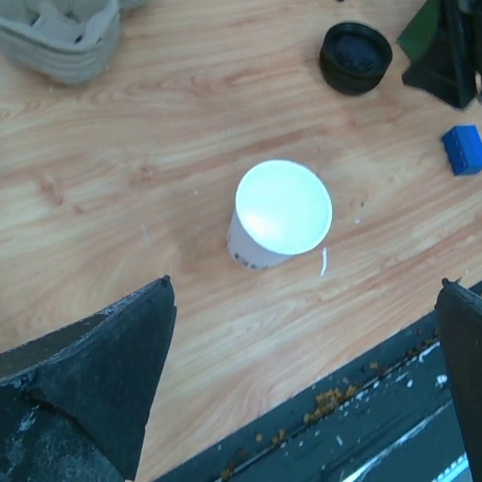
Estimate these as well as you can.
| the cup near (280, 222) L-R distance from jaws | Left: 1.0 inches. |
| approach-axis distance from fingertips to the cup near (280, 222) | 7.0 inches. |
